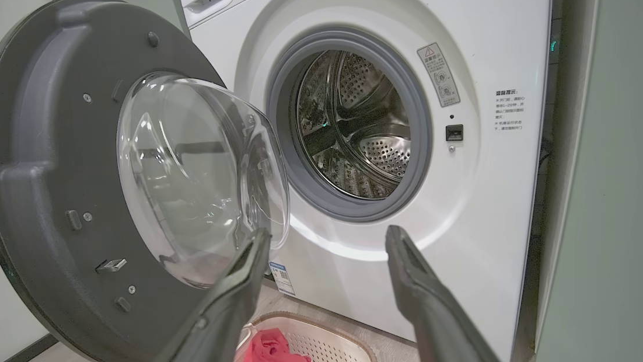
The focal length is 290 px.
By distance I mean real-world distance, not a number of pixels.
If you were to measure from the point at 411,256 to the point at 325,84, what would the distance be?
0.75 m

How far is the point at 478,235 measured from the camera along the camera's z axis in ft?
1.36

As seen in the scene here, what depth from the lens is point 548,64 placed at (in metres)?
0.30

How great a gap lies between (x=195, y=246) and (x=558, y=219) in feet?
1.46

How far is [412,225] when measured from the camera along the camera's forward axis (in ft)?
1.62

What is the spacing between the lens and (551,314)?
405mm

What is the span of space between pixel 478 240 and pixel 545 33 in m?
0.28

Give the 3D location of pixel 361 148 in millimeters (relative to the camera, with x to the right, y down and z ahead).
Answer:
(116, -92, 827)

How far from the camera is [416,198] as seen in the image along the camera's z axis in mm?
468

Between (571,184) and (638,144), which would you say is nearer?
(638,144)

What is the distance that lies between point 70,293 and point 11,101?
141 mm

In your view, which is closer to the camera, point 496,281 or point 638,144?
point 638,144

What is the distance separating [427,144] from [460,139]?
0.05 m

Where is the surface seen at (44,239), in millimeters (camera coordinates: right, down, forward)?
(-184, 39, 182)

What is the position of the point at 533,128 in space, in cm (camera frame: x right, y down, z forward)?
(24.5, -6.1, 32.3)

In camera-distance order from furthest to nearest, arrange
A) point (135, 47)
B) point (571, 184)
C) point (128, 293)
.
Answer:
point (571, 184) → point (135, 47) → point (128, 293)

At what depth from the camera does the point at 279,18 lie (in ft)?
1.55

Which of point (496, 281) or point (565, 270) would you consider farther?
point (496, 281)

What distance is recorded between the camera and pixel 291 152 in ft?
2.06

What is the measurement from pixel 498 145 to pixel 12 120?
0.46 meters

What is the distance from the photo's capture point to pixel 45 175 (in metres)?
0.19

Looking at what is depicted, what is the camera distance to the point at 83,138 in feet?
0.72

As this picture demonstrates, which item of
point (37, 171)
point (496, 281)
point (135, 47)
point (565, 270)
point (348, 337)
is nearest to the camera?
point (37, 171)
